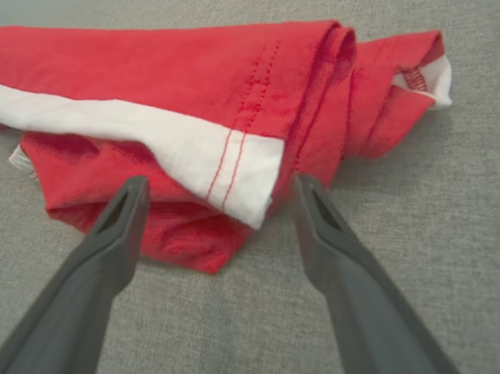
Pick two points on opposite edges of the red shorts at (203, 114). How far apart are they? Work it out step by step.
Actual span ~ 10.0 cm
Endpoints: (202, 28), (207, 273)
Span in the image = sqrt((207 - 202)**2 + (273 - 28)**2) = 245 px
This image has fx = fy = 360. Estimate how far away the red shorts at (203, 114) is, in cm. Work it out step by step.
Distance from the camera = focal length * actual span / span in the image = 360 * 10.0 / 245 = 14.7 cm
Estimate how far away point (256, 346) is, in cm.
12.0
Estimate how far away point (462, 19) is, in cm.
17.3
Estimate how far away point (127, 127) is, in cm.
12.6
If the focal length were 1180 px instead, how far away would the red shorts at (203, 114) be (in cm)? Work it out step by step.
Distance from the camera = focal length * actual span / span in the image = 1180 * 10.0 / 245 = 48.2 cm
